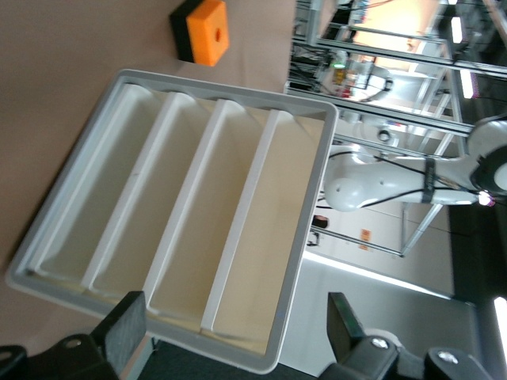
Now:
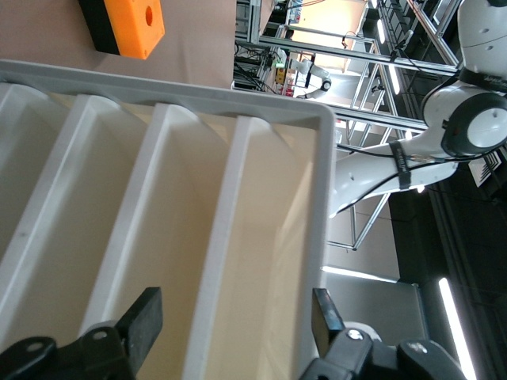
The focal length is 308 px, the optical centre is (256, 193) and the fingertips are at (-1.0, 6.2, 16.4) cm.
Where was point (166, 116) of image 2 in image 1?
[224, 108]
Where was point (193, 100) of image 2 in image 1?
[242, 97]
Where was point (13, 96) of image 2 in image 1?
[130, 93]
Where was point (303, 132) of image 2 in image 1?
[318, 123]
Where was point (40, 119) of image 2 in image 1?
[143, 107]
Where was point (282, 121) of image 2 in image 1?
[302, 114]
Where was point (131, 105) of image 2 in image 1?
[201, 100]
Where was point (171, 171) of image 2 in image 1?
[224, 145]
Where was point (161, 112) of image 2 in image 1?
[220, 105]
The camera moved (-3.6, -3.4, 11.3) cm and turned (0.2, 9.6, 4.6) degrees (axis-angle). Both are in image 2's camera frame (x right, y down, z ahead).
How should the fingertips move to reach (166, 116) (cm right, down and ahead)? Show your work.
Match in image 1: (224, 108)
Lens distortion: small
With the camera's turn undone = (224, 108) rotated by (-0.2, -9.6, -4.6) degrees = (163, 111)
Parallax in y = 111 - 116 = -5 px, too small to triangulate
Estimated depth ≈ 24.0 cm
Right of the camera = (x - centre x) * depth / focal length = (166 - 256) * 24.0 / 308 = -7.0 cm
Down from the camera = (y - centre y) * depth / focal length = (116 - 193) * 24.0 / 308 = -6.0 cm
From the fingertips = (right, down, depth) - fingertips = (-7.0, -6.0, 24.0) - (-1.0, 6.2, 16.4) = (-6.0, -12.2, 7.6) cm
Between the fingers? no
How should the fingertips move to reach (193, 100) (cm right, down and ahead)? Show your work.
Match in image 1: (242, 97)
Lens distortion: small
With the camera's turn undone = (242, 97) rotated by (-0.2, -9.6, -4.6) degrees = (182, 99)
Parallax in x = 182 - 193 = -11 px
Pixels from centre = 182 - 256 = -74 px
Depth = (focal length * move right - pixels from centre * move ahead) / parallax = (308 * (-3.6) - (-74) * 11.3) / (-11) = (-1108.8 - (-836.2)) / (-11) = -272.6 / (-11) = 24.8 cm
Right of the camera = (x - centre x) * depth / focal length = (193 - 256) * 24.8 / 308 = -5.1 cm
Down from the camera = (y - centre y) * depth / focal length = (100 - 193) * 24.8 / 308 = -7.5 cm
From the fingertips = (right, down, depth) - fingertips = (-5.1, -7.5, 24.8) - (-1.0, 6.2, 16.4) = (-4.1, -13.7, 8.4) cm
Between the fingers? no
